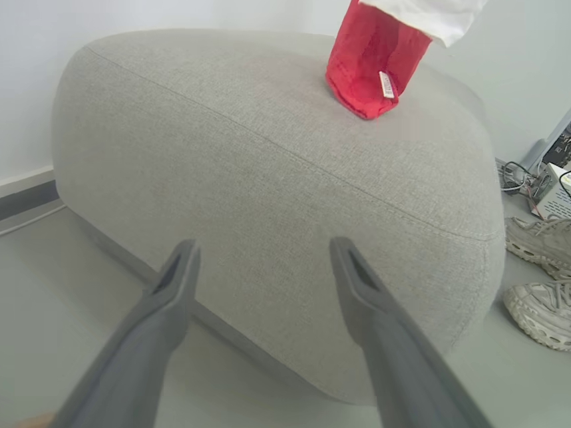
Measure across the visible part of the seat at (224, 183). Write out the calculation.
Real span: about 54.0 cm
Endpoints: (51, 130), (504, 271)
Span in pixels = sqrt((504 - 51)^2 + (271 - 130)^2) = 474 px
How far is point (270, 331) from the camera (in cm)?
35.7
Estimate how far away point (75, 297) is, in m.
0.49
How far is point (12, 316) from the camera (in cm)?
43.3
